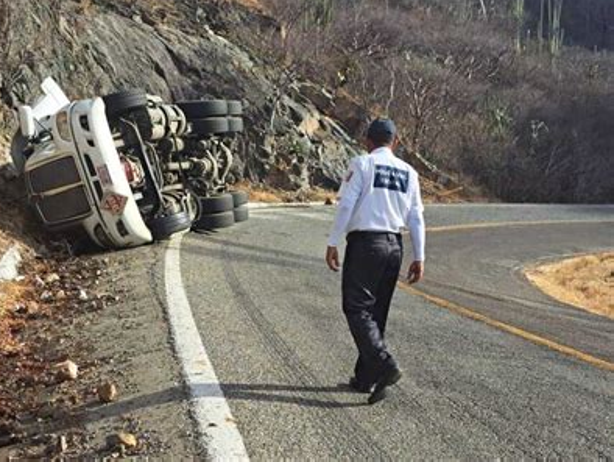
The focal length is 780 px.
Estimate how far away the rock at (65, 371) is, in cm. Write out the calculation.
Edges: (57, 369), (78, 369)
Physical size ≈ 13.4 cm
Size in the image = 78 - 57 = 21 px
Depth = focal length × physical size / size in the image = 780 × 13.4 / 21 = 497.7 cm
